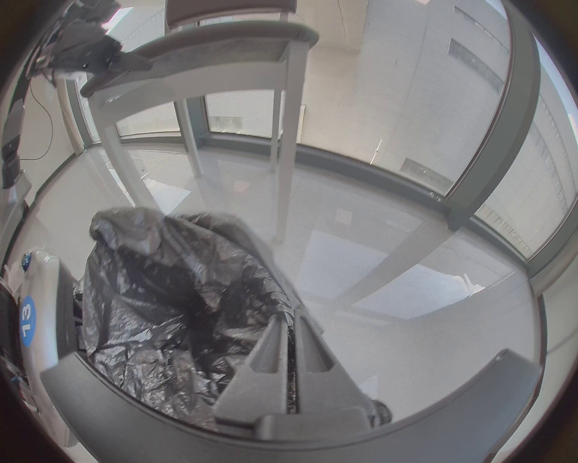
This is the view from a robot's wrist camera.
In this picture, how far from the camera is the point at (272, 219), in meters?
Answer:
Somewhere near 0.494m.
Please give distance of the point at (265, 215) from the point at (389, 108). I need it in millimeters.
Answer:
669mm
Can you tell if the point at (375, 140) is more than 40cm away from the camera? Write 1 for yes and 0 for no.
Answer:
1
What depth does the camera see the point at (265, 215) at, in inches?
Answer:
19.8in.
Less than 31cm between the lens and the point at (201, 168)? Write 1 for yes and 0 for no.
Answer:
0
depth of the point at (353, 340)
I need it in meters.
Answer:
Its depth is about 0.292m.
